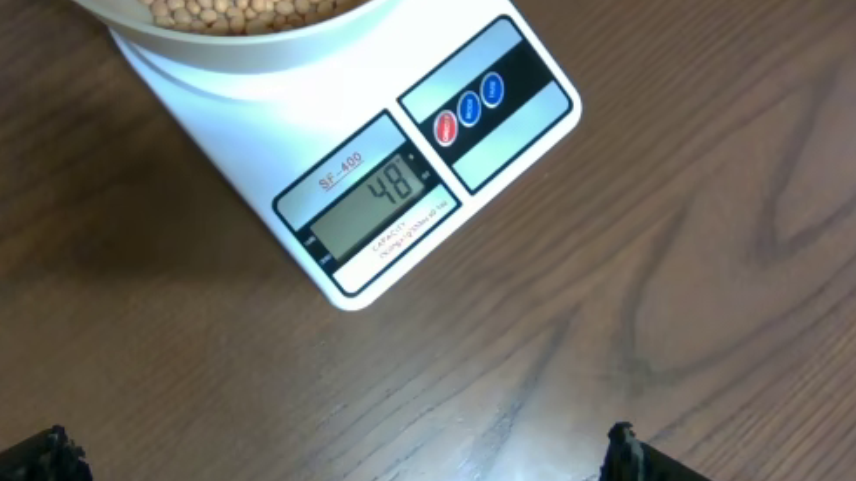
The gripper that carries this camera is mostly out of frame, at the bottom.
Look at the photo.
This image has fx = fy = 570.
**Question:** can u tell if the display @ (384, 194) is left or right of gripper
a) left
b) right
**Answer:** b) right

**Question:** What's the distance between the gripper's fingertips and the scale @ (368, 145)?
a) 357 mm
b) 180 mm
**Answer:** b) 180 mm

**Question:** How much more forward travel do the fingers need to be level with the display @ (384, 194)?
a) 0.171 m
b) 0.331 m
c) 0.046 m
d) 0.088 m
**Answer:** a) 0.171 m

